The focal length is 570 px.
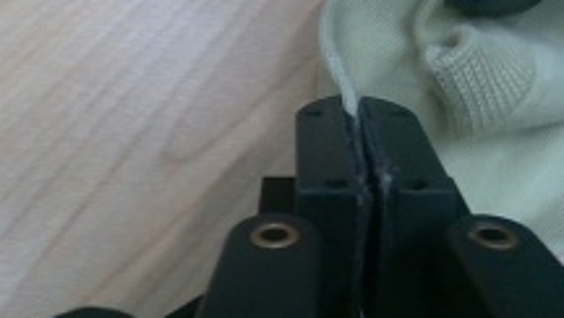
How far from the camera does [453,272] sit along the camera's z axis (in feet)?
0.215

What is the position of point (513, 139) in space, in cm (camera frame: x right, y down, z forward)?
(4.6, -0.4, 11.1)

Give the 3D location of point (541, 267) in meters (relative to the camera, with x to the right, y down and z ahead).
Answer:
(0.029, 0.012, 0.063)

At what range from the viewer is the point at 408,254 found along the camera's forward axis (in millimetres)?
74

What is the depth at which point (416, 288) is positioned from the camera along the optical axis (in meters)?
0.076

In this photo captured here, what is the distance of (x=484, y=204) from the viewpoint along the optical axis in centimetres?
10.3

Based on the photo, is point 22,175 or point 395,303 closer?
point 395,303

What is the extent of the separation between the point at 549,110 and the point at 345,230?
5.5 centimetres

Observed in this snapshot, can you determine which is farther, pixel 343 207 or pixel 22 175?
pixel 22 175

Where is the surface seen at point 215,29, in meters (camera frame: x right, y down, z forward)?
(-0.015, -0.029, 0.124)

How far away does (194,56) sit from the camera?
121 mm

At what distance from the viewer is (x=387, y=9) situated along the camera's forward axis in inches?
4.66

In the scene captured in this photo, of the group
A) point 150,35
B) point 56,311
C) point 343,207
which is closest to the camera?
point 343,207

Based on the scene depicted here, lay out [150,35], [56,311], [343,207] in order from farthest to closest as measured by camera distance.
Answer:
[150,35], [56,311], [343,207]

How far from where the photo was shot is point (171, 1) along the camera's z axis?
0.411 ft

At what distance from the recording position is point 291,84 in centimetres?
12.1

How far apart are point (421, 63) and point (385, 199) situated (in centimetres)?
4.1

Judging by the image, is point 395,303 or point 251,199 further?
point 251,199

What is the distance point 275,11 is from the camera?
0.128 m

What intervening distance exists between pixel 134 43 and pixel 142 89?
1.2 cm

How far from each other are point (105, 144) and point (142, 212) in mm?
16

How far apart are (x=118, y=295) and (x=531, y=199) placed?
0.252 ft
